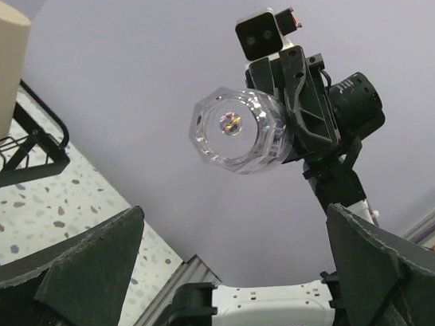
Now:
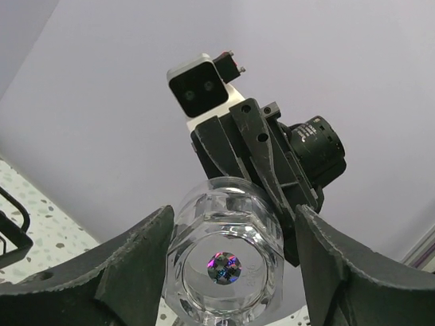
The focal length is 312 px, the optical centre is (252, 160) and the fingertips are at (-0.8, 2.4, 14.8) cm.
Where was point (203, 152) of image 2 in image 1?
[251, 84]
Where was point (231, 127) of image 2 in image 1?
[278, 67]
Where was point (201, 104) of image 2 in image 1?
[259, 50]
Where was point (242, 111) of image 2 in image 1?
[289, 55]
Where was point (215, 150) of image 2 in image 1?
[260, 82]
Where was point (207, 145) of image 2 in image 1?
[255, 78]
